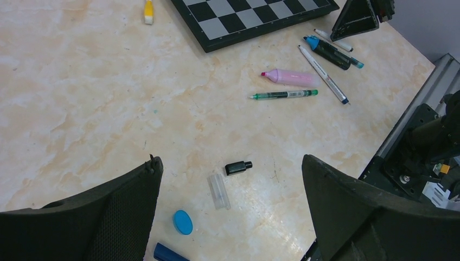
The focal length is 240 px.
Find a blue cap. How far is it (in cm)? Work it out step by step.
Position in the image: (183, 221)
Opposite edges: (177, 211), (188, 234)
Size in pixels = sqrt((188 - 177)^2 + (234 - 211)^2) = 25 px
True size ≈ 2.6 cm
Depth = focal length * true size / size in pixels = 240 * 2.6 / 25 = 25.0 cm
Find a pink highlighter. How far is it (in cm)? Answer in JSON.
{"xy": [281, 76], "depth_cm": 36.9}
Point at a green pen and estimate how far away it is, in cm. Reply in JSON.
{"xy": [293, 93], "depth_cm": 36.7}
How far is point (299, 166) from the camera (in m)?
0.330
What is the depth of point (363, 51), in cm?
47.2
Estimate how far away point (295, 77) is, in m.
0.375
